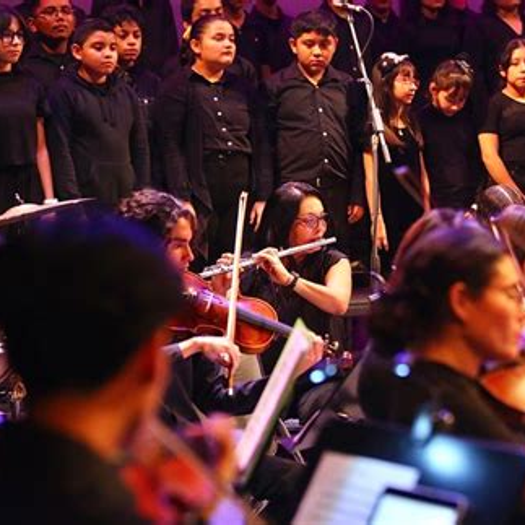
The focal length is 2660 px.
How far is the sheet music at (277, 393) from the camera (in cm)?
426.0
